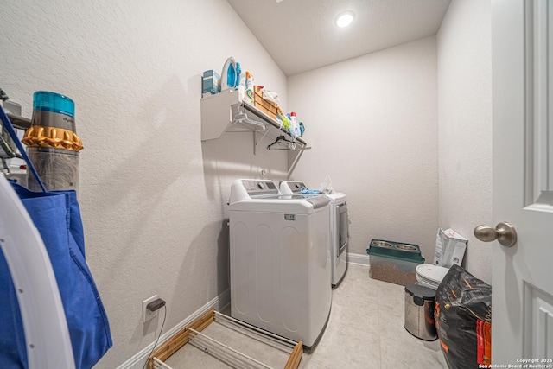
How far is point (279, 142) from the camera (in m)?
2.338
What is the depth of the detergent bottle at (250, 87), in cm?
152.9
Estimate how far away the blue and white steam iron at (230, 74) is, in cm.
141.2
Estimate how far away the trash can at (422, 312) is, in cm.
128.9
